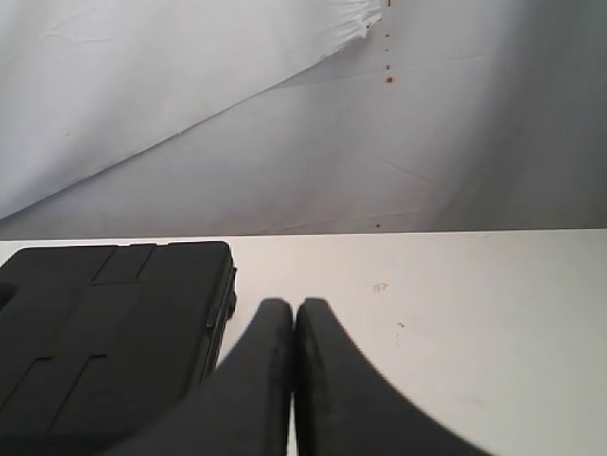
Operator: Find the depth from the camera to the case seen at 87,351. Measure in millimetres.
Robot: 412
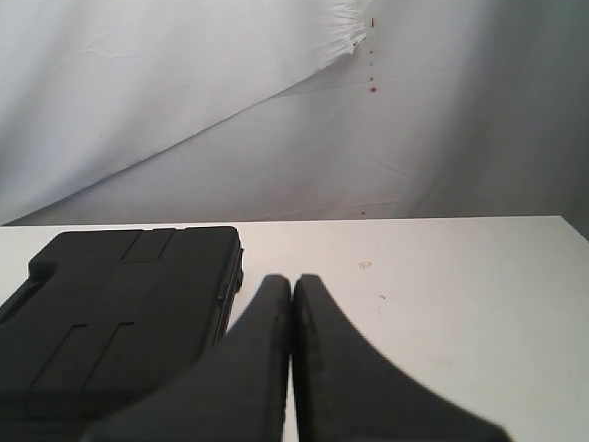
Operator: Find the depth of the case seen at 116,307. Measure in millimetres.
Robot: 431
